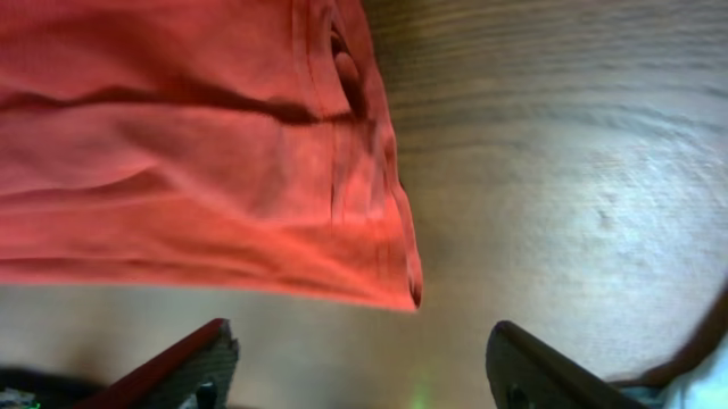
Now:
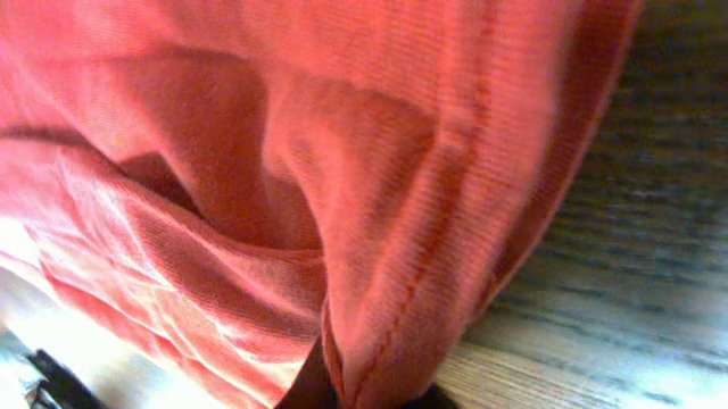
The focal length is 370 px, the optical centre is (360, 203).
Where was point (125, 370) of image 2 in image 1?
[97, 321]
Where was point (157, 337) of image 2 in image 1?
[125, 262]
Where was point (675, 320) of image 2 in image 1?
[408, 108]
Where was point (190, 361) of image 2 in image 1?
[163, 268]
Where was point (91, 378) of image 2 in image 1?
[57, 356]
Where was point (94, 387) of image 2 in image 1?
[64, 363]
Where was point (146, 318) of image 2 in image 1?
[112, 250]
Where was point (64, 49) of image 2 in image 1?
out of view
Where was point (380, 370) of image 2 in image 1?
on the gripper
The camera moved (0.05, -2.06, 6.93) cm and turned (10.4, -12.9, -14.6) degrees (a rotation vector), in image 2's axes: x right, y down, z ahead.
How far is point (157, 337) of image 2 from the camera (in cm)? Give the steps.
Match in image 1: (125, 262)
Lens distortion: small
Without the rotation = (125, 262) rotated by (-10.4, 12.9, 14.6) degrees = (209, 275)
Shift in y = 275 - 337 = -62 px
Pixels from centre = 275 - 203 = 72 px
Depth = (focal length · move down - pixels from centre · move ahead) / shift = (370 · (-2.06) - 72 · 6.93) / (-62) = (-762.2 - 498.96) / (-62) = -1261.16 / (-62) = 20.3 cm
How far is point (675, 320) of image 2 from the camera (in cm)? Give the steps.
Match in image 1: (408, 108)
Lens distortion: small
Without the rotation = (408, 108) rotated by (-10.4, 12.9, 14.6) degrees = (509, 199)
Shift in x = 509 - 675 = -166 px
Pixels from centre = 509 - 360 = 149 px
Depth = (focal length · move right - pixels from centre · move ahead) / shift = (370 · 0.05 - 149 · 6.93) / (-166) = (18.5 - 1032.57) / (-166) = -1014.07 / (-166) = 6.1 cm
